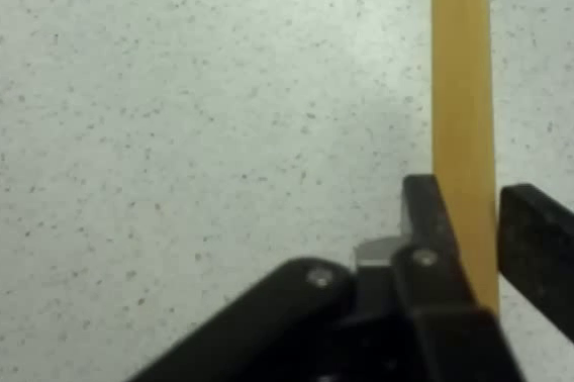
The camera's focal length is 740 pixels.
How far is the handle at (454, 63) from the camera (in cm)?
16.6
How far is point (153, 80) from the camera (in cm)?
26.8
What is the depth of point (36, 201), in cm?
25.4
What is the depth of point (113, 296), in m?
0.245
